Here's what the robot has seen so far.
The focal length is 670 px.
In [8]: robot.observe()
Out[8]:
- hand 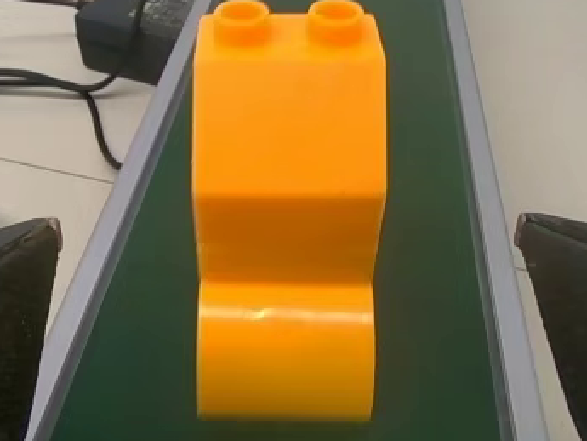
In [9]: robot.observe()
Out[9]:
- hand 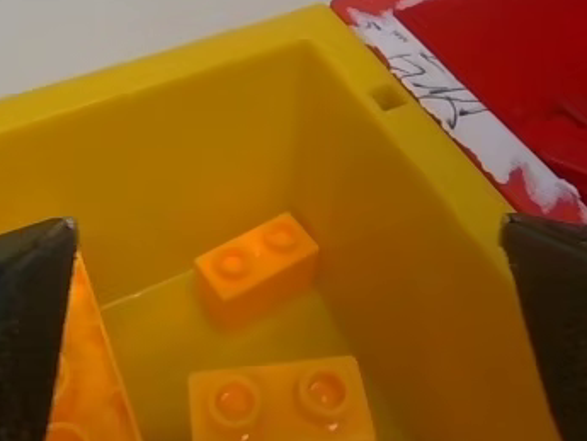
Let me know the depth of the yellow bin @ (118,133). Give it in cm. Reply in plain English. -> Maybe 14.1 cm.
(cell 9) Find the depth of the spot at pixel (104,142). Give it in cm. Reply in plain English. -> Estimated at 14.1 cm.
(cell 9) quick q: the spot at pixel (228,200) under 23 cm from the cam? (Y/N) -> Y
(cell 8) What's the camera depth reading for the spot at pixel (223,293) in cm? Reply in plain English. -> About 12.0 cm from the camera.
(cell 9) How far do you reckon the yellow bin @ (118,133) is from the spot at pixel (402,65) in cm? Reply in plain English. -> ~6.4 cm
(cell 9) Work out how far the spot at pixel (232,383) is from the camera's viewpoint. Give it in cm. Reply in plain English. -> 13.4 cm, roughly.
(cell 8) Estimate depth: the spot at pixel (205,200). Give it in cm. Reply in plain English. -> Its depth is about 10.4 cm.
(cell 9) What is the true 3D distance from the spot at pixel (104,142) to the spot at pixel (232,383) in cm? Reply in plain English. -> Straight line: 5.7 cm.
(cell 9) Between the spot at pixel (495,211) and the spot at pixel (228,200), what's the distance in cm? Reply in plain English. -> roughly 7.6 cm
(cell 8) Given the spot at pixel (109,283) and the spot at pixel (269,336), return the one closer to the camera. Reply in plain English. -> It's the spot at pixel (269,336).
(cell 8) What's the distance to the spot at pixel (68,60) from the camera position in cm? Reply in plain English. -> I'd estimate 36.0 cm.
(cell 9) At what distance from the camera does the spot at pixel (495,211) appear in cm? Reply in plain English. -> I'd estimate 12.4 cm.
